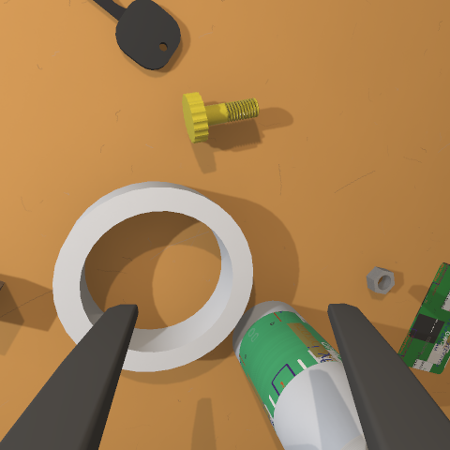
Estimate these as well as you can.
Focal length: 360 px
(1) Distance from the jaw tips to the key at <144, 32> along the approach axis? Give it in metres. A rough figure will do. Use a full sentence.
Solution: The axial distance from the jaws to the key at <144, 32> is 0.12 metres.
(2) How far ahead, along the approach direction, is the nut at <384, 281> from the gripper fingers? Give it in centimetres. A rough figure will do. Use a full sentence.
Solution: The approach-axis offset between the TCP and the nut at <384, 281> is 12 centimetres.
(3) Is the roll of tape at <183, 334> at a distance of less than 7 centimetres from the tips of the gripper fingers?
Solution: No.
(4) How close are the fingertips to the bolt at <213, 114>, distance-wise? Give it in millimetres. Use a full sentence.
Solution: The Euclidean distance from the gripper fingertips to the bolt at <213, 114> is 111 millimetres.
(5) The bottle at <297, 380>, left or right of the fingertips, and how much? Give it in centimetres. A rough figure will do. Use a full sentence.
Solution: Lining my fingers up with the bottle at <297, 380> takes a sideways move of 3 centimetres right.
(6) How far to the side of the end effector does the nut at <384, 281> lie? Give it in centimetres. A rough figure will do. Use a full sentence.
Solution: The lateral move that lines the hand up with the nut at <384, 281> is 11 centimetres right.
